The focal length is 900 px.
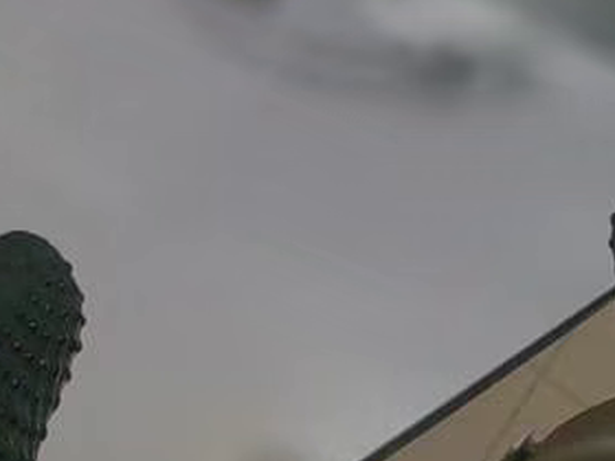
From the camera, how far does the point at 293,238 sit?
192 mm

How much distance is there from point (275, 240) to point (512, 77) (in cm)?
7.8

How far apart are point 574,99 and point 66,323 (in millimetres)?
161

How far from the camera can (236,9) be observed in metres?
0.223

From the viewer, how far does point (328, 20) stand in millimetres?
226

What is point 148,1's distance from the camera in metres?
0.220

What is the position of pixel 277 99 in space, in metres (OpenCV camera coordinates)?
(-0.007, -0.031, 0.211)

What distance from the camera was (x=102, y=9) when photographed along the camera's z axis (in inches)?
8.52

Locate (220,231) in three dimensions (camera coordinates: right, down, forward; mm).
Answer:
(-19, 0, 191)

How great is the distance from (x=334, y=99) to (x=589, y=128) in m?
0.063

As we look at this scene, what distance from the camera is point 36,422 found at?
0.086 meters

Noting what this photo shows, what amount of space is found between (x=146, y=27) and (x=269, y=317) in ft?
0.270

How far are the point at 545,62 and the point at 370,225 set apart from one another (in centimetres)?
7.0

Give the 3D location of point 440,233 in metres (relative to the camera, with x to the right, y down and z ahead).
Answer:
(0.029, 0.001, 0.198)

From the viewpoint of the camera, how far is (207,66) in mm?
213

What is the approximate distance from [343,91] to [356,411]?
80 mm

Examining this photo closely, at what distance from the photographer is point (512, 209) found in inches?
8.02

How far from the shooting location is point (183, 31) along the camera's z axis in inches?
8.54
